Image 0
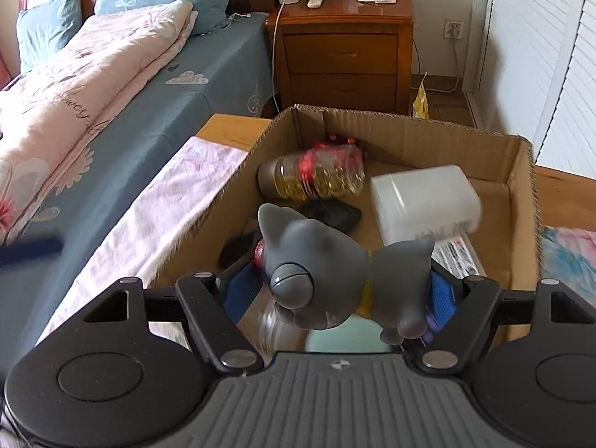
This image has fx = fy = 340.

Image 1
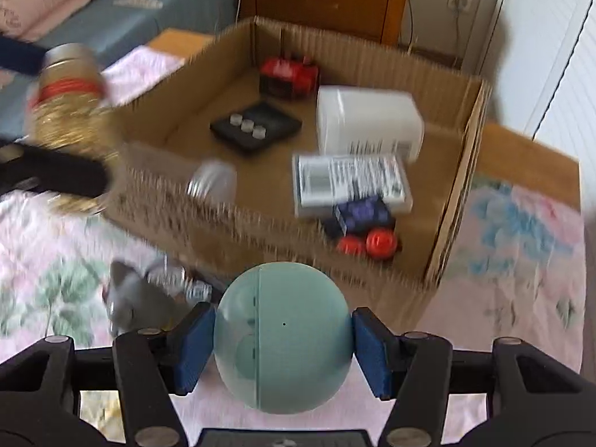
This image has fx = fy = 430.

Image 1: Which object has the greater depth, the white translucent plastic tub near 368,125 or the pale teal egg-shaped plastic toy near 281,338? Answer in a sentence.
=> The more distant is the white translucent plastic tub.
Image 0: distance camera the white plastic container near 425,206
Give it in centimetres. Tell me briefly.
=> About 26.6 cm from the camera.
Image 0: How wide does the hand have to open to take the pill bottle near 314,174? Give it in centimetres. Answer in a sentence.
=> I'd estimate 4.4 cm.
